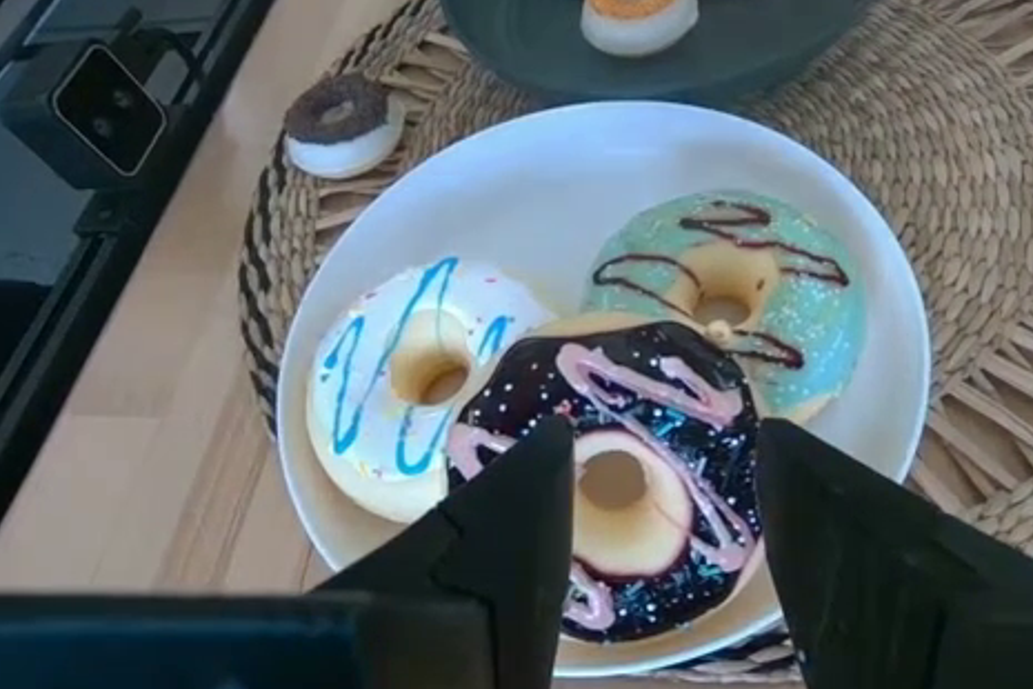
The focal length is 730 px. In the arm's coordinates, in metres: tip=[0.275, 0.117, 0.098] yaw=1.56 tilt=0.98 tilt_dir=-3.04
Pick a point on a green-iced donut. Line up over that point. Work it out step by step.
Green-iced donut: at (729, 245)
Spot straight below the gripper: (693, 592)
Offset right in the image ≈ 0.018 m
Offset up in the image ≈ 0.099 m
Image right, in the arm's axes = (cos(yaw), sin(yaw)) = (cos(1.56), sin(1.56)) = (0.011, 1.000)
Image up, in the arm's axes = (-sin(yaw), cos(yaw)) = (-1.000, 0.011)
Move = offset right × image right + offset up × image up = 0.018 × (0.011, 1.000) + 0.099 × (-1.000, 0.011) = (-0.099, 0.019) m
Target = tip + move = (0.275, 0.117) + (-0.099, 0.019) = (0.176, 0.136) m
Length of the move = √((-0.099)² + 0.019²) = 0.101 m
Lined up before moving (within 0.02 m)? 0.101 ≥ 0.02, so no
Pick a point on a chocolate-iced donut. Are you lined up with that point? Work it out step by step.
Chocolate-iced donut: at (640, 381)
Spot straight below the gripper: (693, 592)
Offset right in the image ≈ -0.006 m
Offset up in the image ≈ 0.035 m
Image right, in the arm's axes = (cos(yaw), sin(yaw)) = (cos(1.56), sin(1.56)) = (0.011, 1.000)
Image up, in the arm's axes = (-sin(yaw), cos(yaw)) = (-1.000, 0.011)
Move = offset right × image right + offset up × image up = -0.006 × (0.011, 1.000) + 0.035 × (-1.000, 0.011) = (-0.035, -0.006) m
Target = tip + move = (0.275, 0.117) + (-0.035, -0.006) = (0.240, 0.111) m
Length of the move = √((-0.035)² + (-0.006)²) = 0.036 m
Lined up (within 0.02 m)? 0.036 ≥ 0.02, so no
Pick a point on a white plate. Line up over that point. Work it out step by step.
White plate: at (523, 196)
Spot straight below the gripper: (693, 592)
Offset right in the image ≈ -0.054 m
Offset up in the image ≈ 0.151 m
Image right, in the arm's axes = (cos(yaw), sin(yaw)) = (cos(1.56), sin(1.56)) = (0.011, 1.000)
Image up, in the arm's axes = (-sin(yaw), cos(yaw)) = (-1.000, 0.011)
Move = offset right × image right + offset up × image up = -0.054 × (0.011, 1.000) + 0.151 × (-1.000, 0.011) = (-0.152, -0.052) m
Target = tip + move = (0.275, 0.117) + (-0.152, -0.052) = (0.123, 0.065) m
Length of the move = √((-0.152)² + (-0.052)²) = 0.161 m
Lined up before moving (within 0.02 m)? 0.161 ≥ 0.02, so no
